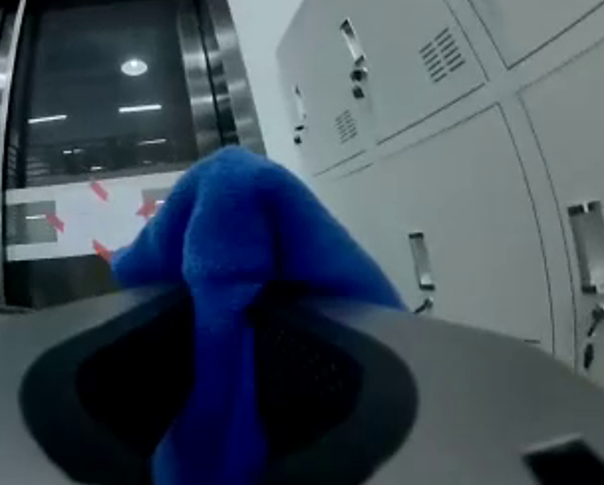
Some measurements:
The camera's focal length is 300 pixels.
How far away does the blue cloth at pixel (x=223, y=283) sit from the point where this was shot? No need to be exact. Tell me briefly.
Roughly 4 inches.
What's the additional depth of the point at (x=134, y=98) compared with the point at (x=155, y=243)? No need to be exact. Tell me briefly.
About 31 inches.
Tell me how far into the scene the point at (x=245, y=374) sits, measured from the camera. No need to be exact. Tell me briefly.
About 4 inches.
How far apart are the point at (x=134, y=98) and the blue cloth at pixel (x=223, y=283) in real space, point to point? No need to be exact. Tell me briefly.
My estimate is 44 inches.
